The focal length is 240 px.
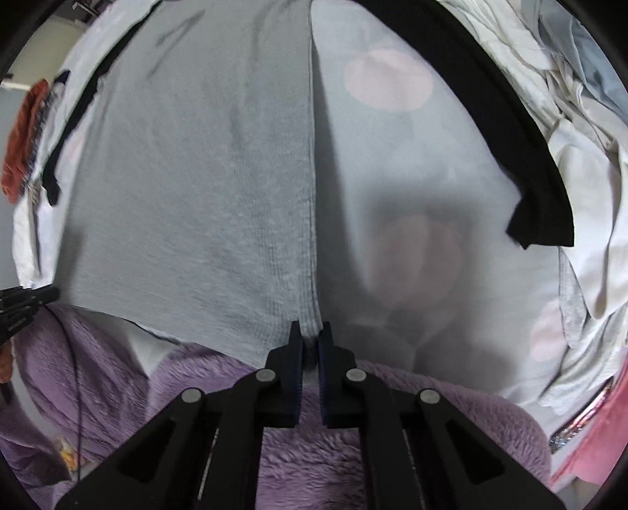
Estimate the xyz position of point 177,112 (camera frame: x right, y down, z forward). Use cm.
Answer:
(-12.1, -13.9, 16.1)

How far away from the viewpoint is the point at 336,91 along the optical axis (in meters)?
0.157

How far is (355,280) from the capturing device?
17.9 cm

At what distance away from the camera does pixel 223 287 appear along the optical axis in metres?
0.161

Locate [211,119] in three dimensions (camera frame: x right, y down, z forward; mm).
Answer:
(-81, -118, 158)

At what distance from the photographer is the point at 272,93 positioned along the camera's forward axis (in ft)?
0.488

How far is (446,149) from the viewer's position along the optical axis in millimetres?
146

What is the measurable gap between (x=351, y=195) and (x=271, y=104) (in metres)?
0.094

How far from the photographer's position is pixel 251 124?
0.505ft

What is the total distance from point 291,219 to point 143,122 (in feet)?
0.644

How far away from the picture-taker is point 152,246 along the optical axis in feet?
0.579

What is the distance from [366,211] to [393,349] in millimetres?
112

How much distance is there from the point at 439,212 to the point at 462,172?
0.038 metres

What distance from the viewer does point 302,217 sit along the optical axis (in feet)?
0.477

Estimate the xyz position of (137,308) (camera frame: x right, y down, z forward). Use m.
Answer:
(-0.160, 0.039, 0.179)

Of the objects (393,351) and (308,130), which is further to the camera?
(393,351)

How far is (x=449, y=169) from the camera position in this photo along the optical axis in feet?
0.486

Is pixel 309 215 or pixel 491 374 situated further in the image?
pixel 491 374

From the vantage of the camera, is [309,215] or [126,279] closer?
[309,215]

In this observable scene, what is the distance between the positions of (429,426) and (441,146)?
17.7 cm

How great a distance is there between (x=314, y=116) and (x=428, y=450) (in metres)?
0.208
